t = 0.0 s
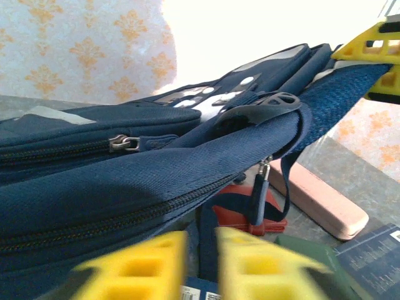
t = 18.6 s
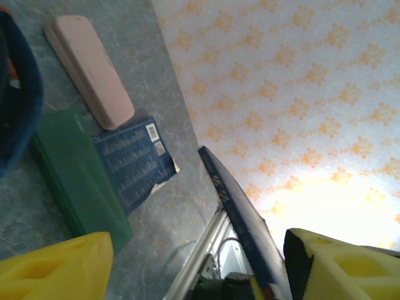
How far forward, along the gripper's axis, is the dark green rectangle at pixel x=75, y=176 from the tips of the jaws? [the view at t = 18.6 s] Roughly 0.181 metres
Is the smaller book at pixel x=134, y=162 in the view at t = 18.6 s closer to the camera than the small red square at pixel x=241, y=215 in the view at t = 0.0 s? No
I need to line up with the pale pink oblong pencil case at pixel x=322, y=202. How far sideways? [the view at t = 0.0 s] Right by 0.178 metres
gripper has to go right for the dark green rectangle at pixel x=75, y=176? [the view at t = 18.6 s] No
